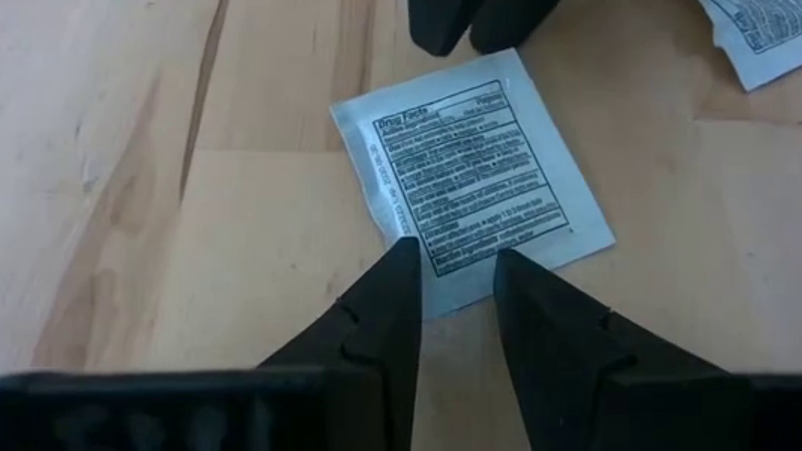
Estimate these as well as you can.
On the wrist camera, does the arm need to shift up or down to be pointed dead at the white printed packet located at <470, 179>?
up
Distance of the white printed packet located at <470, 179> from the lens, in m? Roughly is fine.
0.12
